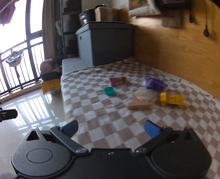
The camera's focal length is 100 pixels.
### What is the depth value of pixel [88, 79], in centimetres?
57 centimetres

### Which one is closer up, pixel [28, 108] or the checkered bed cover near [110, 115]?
The checkered bed cover near [110, 115]

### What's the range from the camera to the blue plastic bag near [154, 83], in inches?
17 inches

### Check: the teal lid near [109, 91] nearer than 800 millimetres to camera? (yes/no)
Yes

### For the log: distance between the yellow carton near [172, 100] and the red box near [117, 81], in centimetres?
27 centimetres

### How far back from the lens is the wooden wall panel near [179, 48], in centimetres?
43 centimetres

